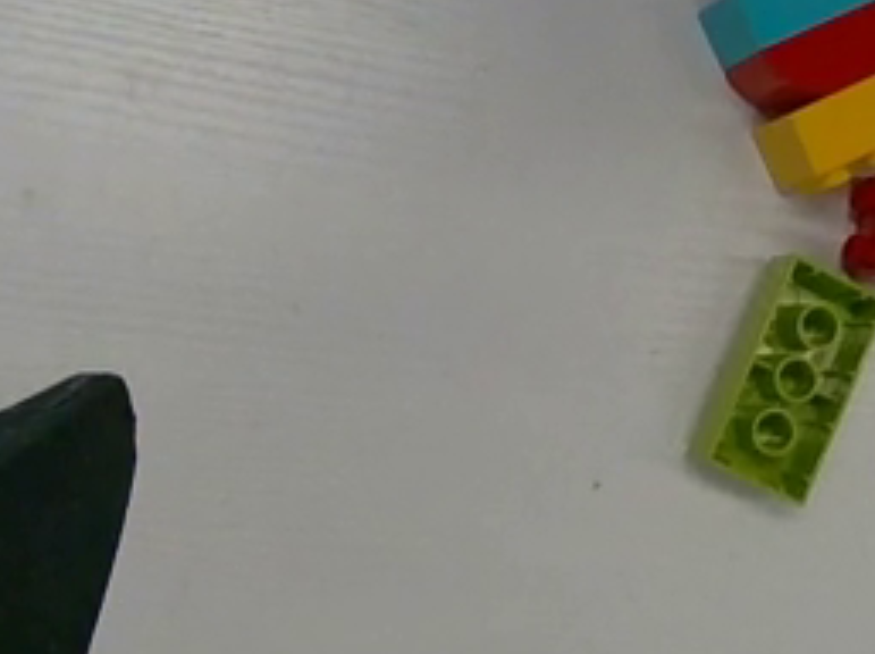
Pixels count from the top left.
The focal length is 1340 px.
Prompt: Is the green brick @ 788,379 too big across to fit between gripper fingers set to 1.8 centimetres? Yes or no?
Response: Yes

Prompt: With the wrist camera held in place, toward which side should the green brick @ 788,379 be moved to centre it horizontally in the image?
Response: Left

